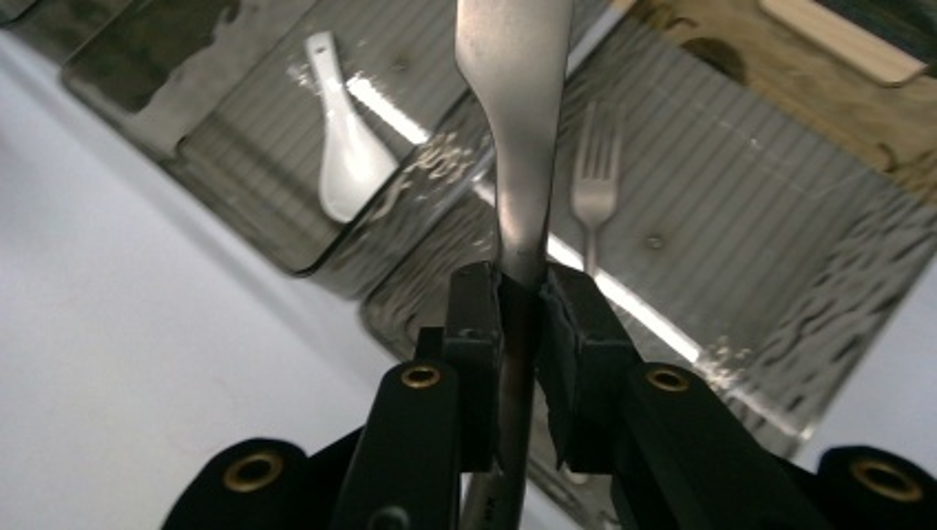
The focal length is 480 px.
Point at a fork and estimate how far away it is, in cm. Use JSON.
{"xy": [597, 171], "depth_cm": 26.1}
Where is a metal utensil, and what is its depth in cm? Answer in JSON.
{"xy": [511, 34], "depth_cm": 8.7}
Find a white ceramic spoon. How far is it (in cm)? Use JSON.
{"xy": [359, 164], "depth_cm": 26.2}
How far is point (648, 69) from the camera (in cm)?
28.0
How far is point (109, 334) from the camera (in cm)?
26.4
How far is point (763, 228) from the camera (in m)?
0.257
